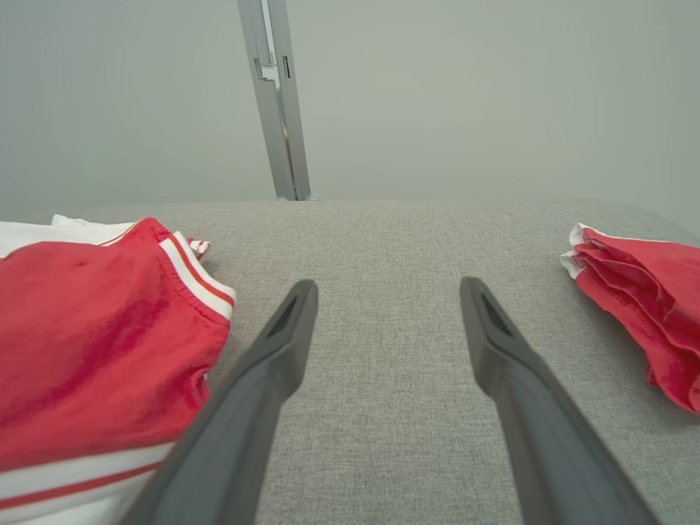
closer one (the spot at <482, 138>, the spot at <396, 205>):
the spot at <396, 205>
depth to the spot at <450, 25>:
58 centimeters
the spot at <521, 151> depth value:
69 centimeters
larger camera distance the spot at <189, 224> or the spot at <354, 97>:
the spot at <354, 97>
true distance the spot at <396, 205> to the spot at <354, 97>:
33 centimeters
